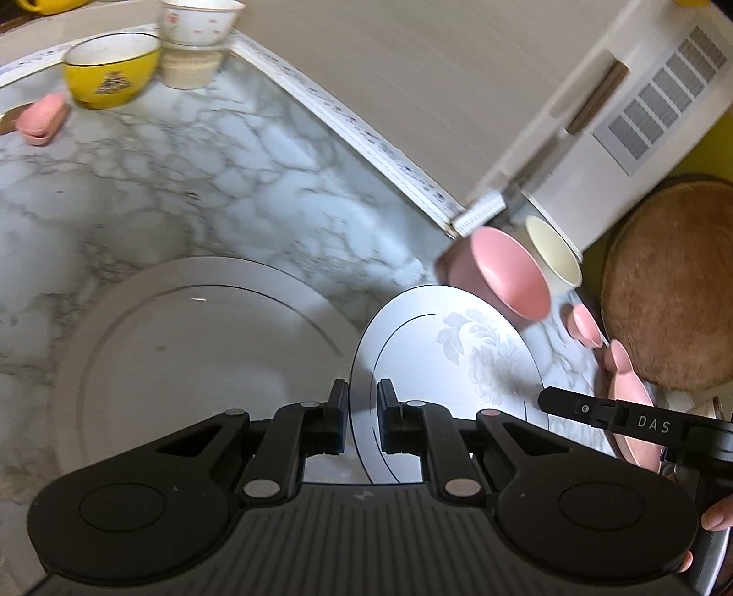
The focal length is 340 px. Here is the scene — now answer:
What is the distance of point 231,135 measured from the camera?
1.099 ft

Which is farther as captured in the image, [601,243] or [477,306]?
[601,243]

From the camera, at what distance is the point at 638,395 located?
1.332 ft

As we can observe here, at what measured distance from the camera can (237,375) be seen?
20.4 centimetres

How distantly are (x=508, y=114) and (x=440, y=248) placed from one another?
0.142 metres

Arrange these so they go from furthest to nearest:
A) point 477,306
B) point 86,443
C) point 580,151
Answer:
point 580,151
point 477,306
point 86,443

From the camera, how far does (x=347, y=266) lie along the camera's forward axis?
0.996 ft

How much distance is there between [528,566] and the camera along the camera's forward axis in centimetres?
3.6

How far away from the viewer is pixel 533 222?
0.421m

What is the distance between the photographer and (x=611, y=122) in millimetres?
325

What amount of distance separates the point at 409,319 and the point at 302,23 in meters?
0.361

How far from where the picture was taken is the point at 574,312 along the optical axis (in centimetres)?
42.1

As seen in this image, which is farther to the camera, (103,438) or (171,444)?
(103,438)

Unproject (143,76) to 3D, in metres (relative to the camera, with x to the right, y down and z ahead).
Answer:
(-0.254, -0.265, 0.269)

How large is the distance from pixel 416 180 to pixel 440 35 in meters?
0.146

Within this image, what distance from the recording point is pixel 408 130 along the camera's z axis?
293 mm

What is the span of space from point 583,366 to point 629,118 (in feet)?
1.162

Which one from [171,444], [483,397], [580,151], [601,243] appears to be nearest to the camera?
[171,444]

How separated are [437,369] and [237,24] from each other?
0.519 meters

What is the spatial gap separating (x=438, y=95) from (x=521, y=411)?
26.3 cm

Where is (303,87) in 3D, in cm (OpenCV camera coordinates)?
(-6.9, -25.4, 33.9)

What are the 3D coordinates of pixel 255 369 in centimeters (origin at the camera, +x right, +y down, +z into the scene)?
(-6.9, 4.1, 21.0)

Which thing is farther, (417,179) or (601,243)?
(601,243)
